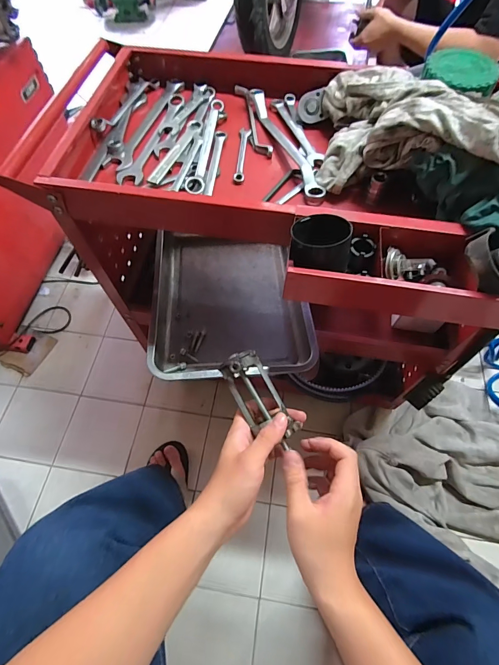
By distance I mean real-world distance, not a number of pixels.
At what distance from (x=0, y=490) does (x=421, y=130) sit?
1124 mm

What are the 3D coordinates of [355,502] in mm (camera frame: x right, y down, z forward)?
(106, 169, 343)

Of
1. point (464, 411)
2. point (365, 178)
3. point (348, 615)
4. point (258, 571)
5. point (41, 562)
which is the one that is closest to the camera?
point (348, 615)

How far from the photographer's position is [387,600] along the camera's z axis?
0.470 meters

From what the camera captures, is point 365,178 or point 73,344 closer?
point 365,178

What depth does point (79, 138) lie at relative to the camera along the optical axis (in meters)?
0.514

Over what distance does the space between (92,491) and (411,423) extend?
2.604ft

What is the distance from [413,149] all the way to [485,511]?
864 mm

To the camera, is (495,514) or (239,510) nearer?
(239,510)

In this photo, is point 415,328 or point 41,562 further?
point 415,328

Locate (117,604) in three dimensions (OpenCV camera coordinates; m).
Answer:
(-0.117, 0.242, 0.307)

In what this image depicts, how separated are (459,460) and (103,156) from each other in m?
1.040

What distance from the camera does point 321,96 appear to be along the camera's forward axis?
531 mm

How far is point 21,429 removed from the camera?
96.6 centimetres

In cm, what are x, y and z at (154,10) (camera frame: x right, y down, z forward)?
(-51.7, -176.1, 188.9)

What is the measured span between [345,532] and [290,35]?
1436 mm

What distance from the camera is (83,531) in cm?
39.9

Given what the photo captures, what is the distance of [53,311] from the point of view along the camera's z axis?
3.724 feet

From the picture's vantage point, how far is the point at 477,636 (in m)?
0.349

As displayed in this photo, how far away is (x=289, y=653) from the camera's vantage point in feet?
2.392

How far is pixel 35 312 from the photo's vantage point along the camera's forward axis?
3.693 feet

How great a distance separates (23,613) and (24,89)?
120.1cm

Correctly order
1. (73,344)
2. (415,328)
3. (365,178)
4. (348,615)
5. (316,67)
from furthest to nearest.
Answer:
1. (73,344)
2. (415,328)
3. (316,67)
4. (365,178)
5. (348,615)
